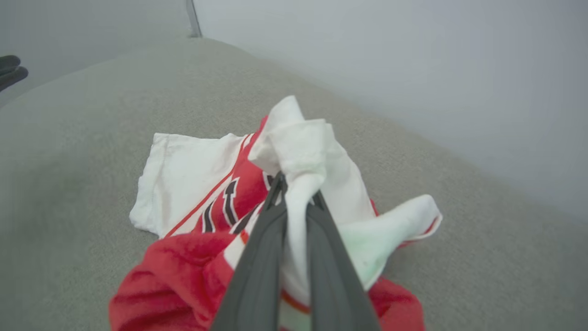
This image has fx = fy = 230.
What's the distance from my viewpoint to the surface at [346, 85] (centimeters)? around 55.4 centimeters
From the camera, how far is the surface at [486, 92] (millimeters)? around 376 millimeters
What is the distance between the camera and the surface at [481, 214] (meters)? around 0.234 meters
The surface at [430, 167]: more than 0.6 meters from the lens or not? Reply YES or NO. NO
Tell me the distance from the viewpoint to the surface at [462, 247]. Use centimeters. around 20.5 centimeters
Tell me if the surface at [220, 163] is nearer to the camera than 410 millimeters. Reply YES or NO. YES
